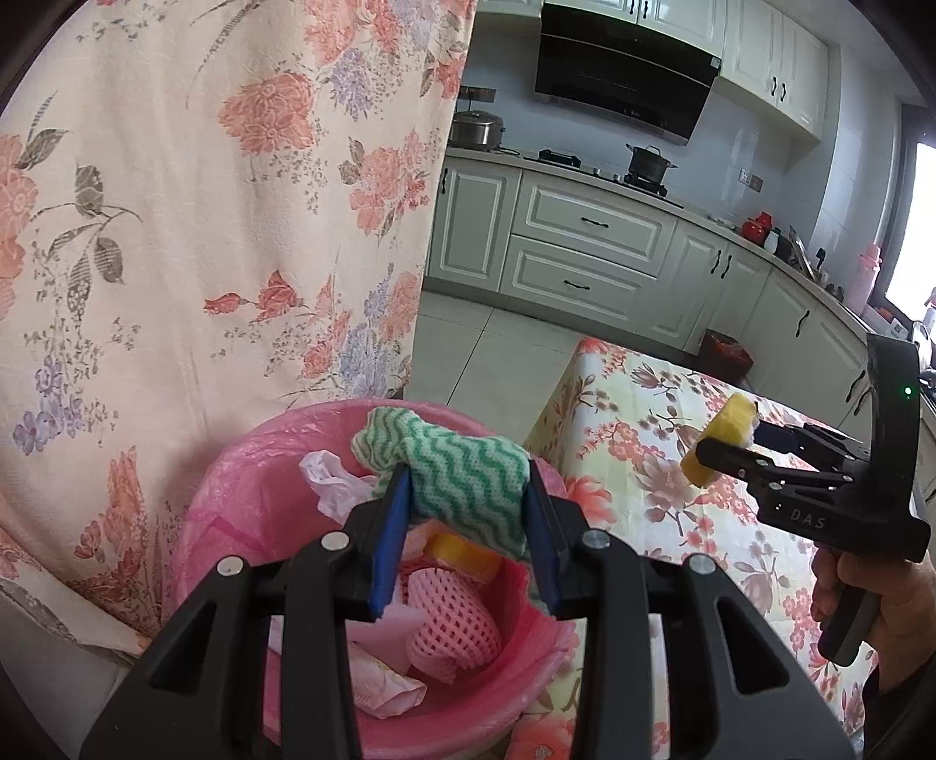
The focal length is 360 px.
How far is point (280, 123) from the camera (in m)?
0.183
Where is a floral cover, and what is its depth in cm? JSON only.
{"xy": [619, 423], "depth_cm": 38.9}
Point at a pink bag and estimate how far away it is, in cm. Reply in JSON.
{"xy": [251, 507], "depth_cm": 22.1}
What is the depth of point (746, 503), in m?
0.308
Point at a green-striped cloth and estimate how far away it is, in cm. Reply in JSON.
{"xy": [469, 484], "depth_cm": 10.8}
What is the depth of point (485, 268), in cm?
172.3
